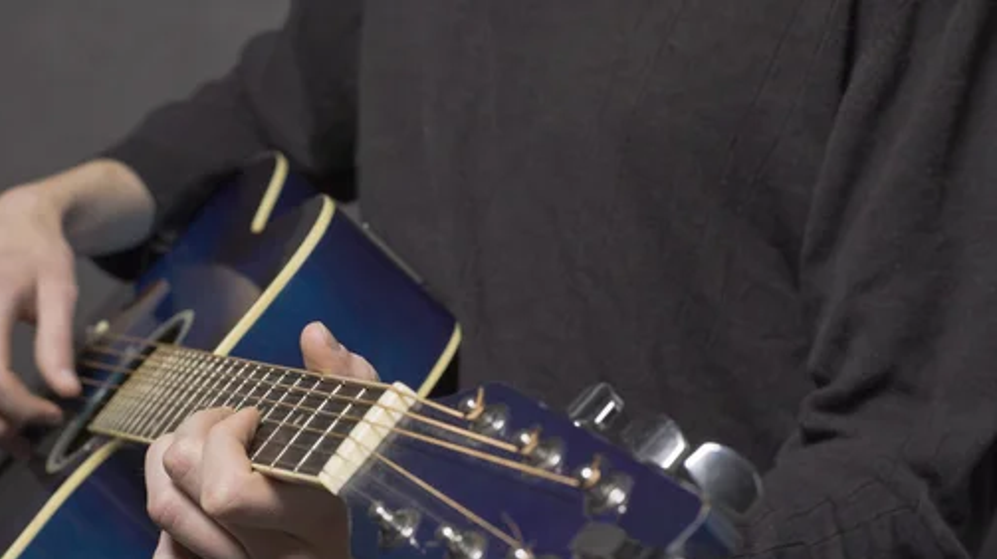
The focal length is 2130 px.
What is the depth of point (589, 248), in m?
1.287
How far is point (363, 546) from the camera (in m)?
0.965
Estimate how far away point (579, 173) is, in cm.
129.1
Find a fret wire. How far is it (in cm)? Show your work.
Location: (326, 431)
Endpoints: (300, 470), (339, 385)
Size in the image = sqrt((339 - 300)^2 + (470 - 385)^2) = 94 px
Real size ≈ 4.5 cm
Distance from the camera = focal length * real size / size in the image = 2130 * 4.5 / 94 = 102.0 cm
